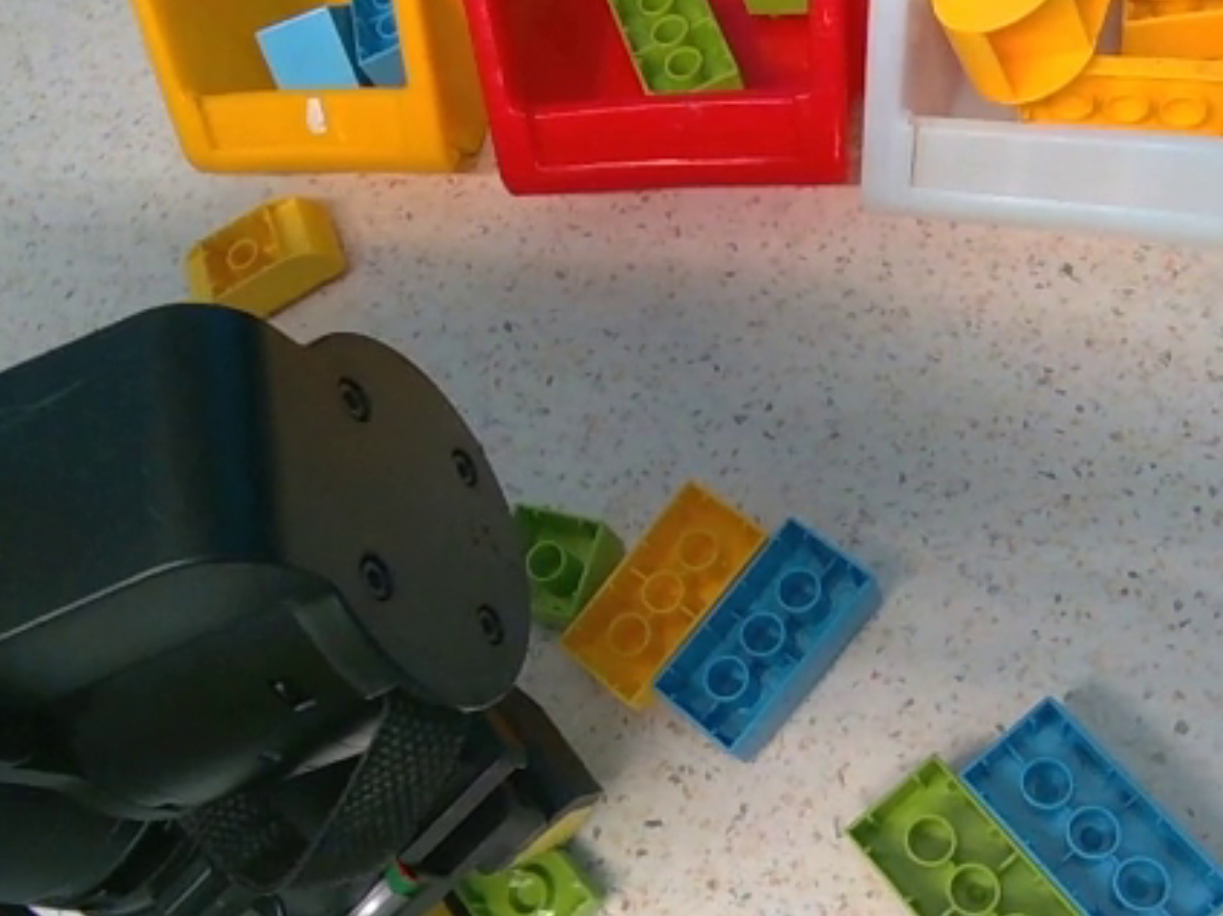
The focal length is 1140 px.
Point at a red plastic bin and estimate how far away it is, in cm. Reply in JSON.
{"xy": [660, 145], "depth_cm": 36.3}
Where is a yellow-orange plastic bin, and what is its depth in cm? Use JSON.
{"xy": [299, 128], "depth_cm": 41.5}
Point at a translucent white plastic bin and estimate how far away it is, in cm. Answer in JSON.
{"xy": [1094, 171], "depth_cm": 31.1}
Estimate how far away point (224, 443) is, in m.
0.13
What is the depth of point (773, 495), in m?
0.35
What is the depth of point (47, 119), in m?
0.52
